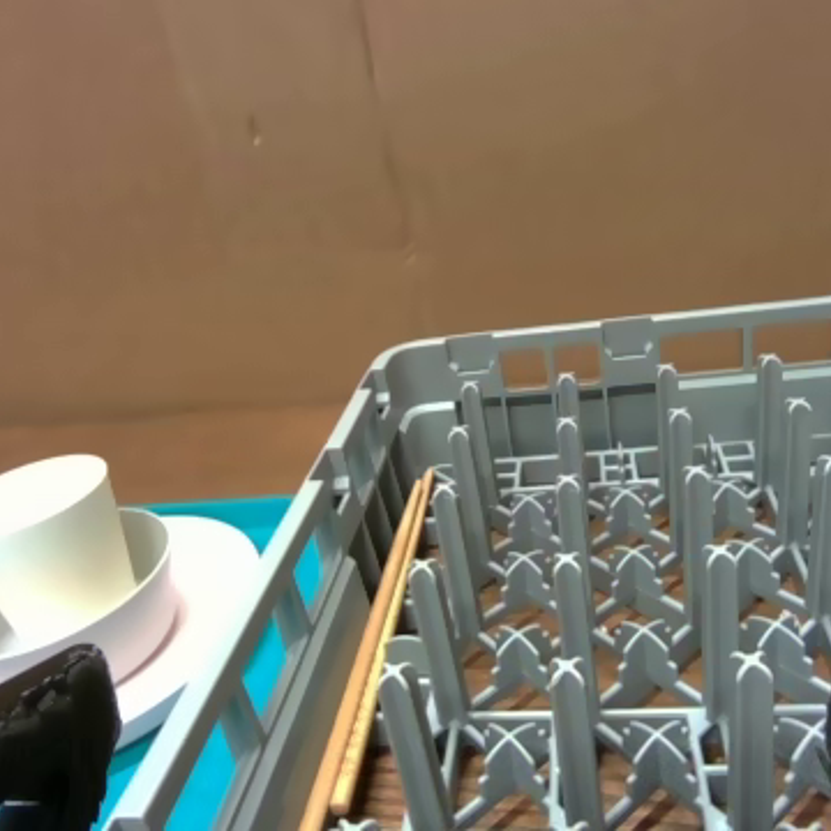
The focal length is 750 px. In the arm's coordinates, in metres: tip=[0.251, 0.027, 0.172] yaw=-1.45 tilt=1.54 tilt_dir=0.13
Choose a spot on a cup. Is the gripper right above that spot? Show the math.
Cup: pixel (31, 527)
Where the gripper would land: below the picture
Offset right in the picture ≈ -0.221 m
Offset up in the picture ≈ 0.215 m
Picture right, in the arm's axes = (cos(yaw), sin(yaw)) = (cos(-1.45), sin(-1.45)) = (0.121, -0.993)
Picture up, in the arm's axes = (-sin(yaw), cos(yaw)) = (0.993, 0.121)
Move = offset right × picture right + offset up × picture up = -0.221 × (0.121, -0.993) + 0.215 × (0.993, 0.121) = (0.187, 0.245) m
Goal = tip + move = (0.251, 0.027) + (0.187, 0.245) = (0.438, 0.272) m
Length of the move = √(0.187² + 0.245²) = 0.308 m
Lined up (within 0.02 m)? 0.308 ≥ 0.02, so no
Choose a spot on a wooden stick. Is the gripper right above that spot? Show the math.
Wooden stick: pixel (379, 610)
Where the gripper would land: below the picture
Offset right in the picture ≈ -0.068 m
Offset up in the picture ≈ 0.207 m
Picture right, in the arm's axes = (cos(yaw), sin(yaw)) = (cos(-1.45), sin(-1.45)) = (0.121, -0.993)
Picture up, in the arm's axes = (-sin(yaw), cos(yaw)) = (0.993, 0.121)
Move = offset right × picture right + offset up × picture up = -0.068 × (0.121, -0.993) + 0.207 × (0.993, 0.121) = (0.197, 0.093) m
Goal = tip + move = (0.251, 0.027) + (0.197, 0.093) = (0.448, 0.120) m
Length of the move = √(0.197² + 0.093²) = 0.218 m
Lined up (within 0.02 m)? 0.218 ≥ 0.02, so no
